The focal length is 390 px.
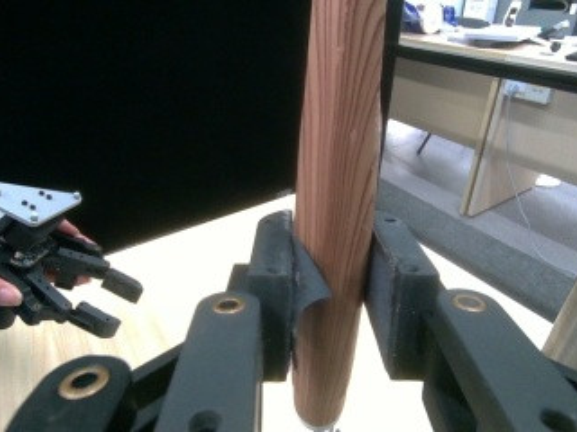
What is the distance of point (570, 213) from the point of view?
2.11m

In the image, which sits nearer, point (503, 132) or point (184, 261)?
point (184, 261)

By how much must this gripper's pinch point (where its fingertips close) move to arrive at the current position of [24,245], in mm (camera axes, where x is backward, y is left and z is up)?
(-238, 246, -20)

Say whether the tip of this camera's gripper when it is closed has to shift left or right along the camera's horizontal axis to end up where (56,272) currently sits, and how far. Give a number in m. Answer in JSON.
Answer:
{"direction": "left", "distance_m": 0.248}

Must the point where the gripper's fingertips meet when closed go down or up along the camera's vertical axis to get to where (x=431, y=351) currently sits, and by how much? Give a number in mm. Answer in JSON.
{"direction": "down", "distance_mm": 20}

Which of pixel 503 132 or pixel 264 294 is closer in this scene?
pixel 264 294

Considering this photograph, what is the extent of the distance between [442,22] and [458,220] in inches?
41.61

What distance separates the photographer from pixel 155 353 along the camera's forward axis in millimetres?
457

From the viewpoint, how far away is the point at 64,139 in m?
0.87

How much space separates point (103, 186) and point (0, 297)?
671mm

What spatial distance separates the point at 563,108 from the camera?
153.5cm

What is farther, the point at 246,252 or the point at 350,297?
the point at 246,252

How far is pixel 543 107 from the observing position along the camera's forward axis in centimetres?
158.7

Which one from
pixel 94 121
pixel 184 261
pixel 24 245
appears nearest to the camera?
pixel 24 245

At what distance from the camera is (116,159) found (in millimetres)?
947

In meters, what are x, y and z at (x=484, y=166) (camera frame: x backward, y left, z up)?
(-1.882, -0.947, 0.240)

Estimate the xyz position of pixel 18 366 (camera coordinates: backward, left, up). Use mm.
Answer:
(-445, 306, -171)

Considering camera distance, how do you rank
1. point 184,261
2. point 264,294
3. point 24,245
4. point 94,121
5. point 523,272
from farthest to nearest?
point 523,272 > point 94,121 > point 184,261 > point 24,245 > point 264,294

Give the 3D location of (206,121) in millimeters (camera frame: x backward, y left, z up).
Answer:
(-1043, 218, 251)

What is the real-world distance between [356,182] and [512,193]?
2.44 meters

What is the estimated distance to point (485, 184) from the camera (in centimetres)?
198.0

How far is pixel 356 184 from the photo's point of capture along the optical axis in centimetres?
8.2

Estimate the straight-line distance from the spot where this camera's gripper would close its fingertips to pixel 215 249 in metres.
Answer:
0.53

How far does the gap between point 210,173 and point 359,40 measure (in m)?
1.07

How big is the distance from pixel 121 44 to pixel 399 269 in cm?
94.9

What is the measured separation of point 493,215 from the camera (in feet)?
6.87

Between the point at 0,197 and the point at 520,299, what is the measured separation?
1742mm
